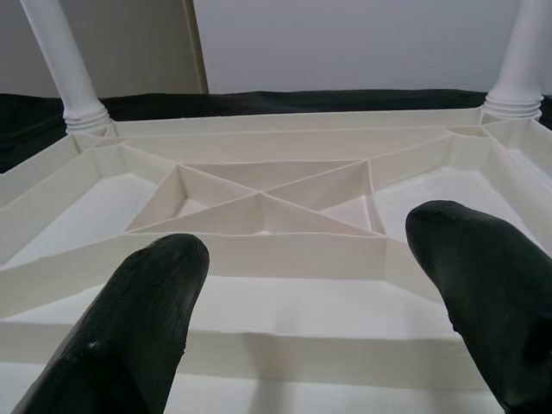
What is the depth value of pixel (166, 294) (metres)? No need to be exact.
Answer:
0.07
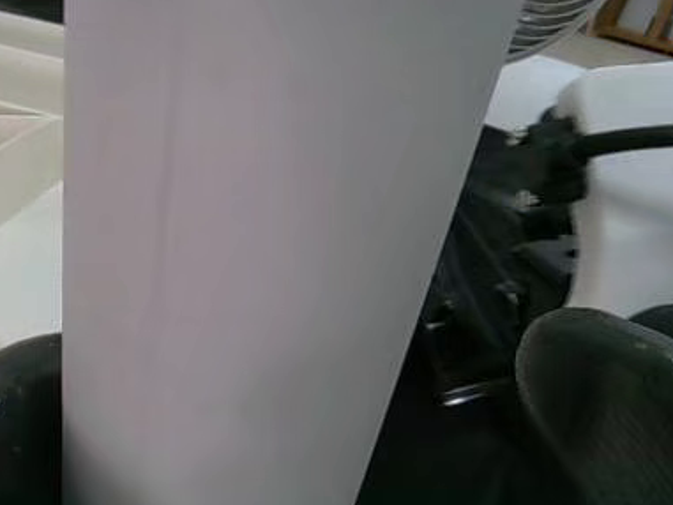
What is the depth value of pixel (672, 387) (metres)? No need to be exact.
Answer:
0.08
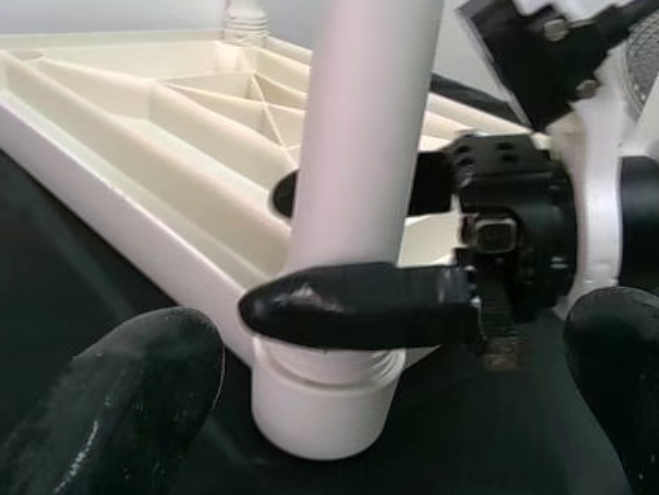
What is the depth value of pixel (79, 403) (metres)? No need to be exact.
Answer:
0.07
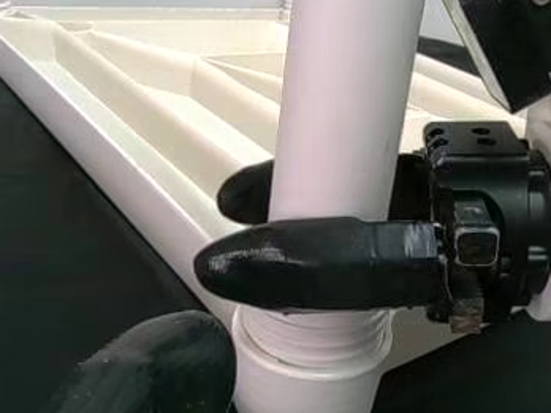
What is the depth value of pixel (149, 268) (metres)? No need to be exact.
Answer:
0.27
